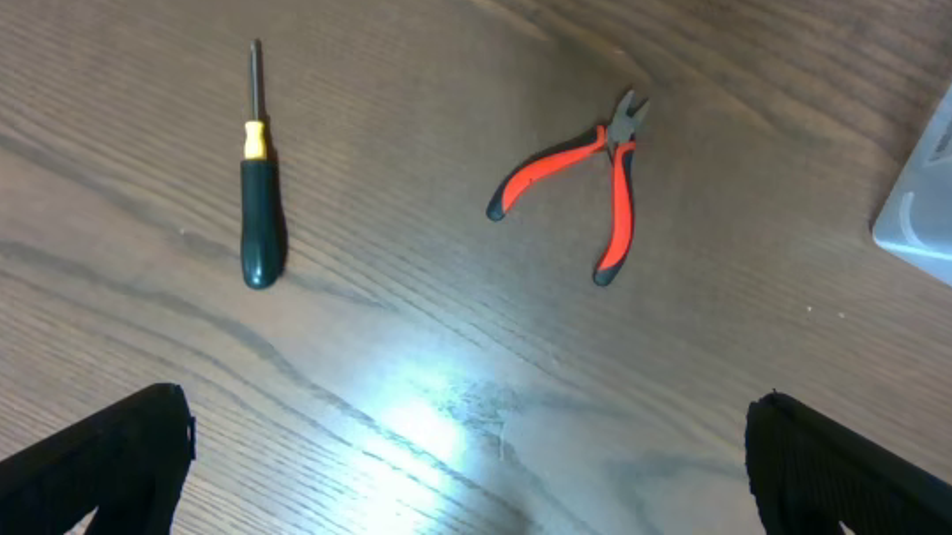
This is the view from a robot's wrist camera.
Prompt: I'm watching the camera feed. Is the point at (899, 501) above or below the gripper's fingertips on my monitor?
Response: In the image, the point at (899, 501) is below the gripper's fingertips.

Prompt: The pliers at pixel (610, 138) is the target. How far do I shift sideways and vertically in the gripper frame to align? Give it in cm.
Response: Shift 8.0cm right and 3.1cm down.

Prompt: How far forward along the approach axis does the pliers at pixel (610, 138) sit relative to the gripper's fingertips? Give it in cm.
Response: Around 24.4cm forward.

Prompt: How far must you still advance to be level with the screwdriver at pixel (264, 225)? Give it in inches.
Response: Around 9.0in to go.

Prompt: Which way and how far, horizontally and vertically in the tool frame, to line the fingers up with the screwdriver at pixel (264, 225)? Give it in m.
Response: Move the gripper 0.121m left and 0.080m down.

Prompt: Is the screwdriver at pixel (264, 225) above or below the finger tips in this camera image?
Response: In the camera image, the screwdriver at pixel (264, 225) is above the finger tips.

